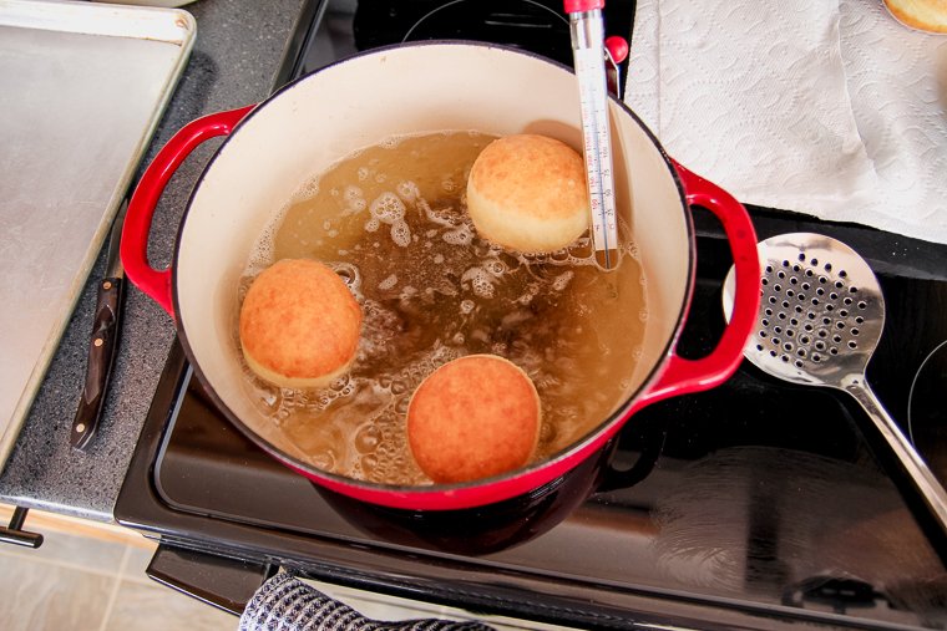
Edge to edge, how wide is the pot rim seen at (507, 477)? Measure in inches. approx. 10.3 in
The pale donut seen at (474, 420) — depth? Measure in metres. approx. 0.569 m
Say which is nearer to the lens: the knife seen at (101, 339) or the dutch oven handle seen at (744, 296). the dutch oven handle
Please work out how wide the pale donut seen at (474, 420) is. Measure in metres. approx. 0.081 m
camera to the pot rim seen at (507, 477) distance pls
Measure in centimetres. approx. 50.2 cm
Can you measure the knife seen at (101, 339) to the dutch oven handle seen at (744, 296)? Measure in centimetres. approx. 42.7 cm
